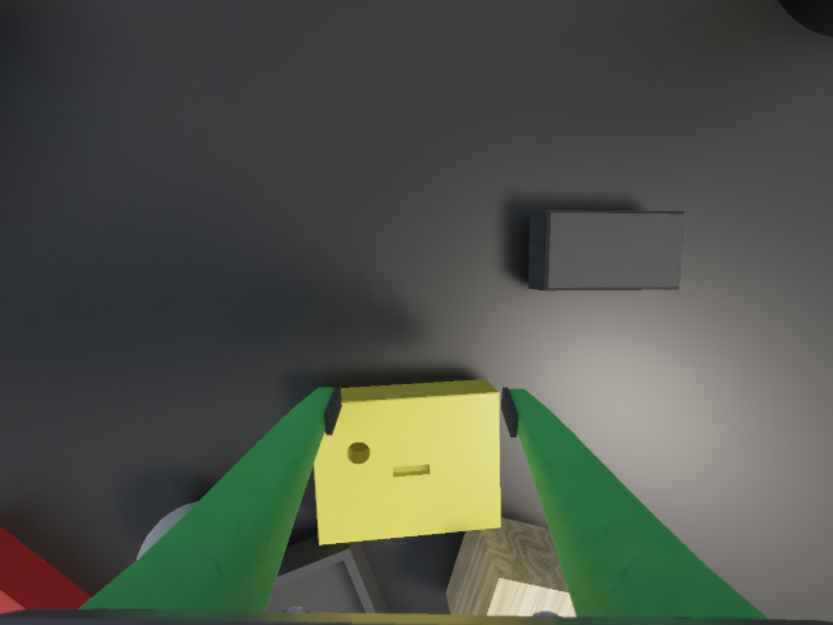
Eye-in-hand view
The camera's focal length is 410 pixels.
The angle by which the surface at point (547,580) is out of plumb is 0°.
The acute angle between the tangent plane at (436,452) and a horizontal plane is 0°.
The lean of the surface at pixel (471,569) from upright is 0°.
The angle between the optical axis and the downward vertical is 8°.
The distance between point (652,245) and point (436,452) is 0.129 meters.
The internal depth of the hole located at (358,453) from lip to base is 0.012 meters.
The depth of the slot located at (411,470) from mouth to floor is 0.004 meters.
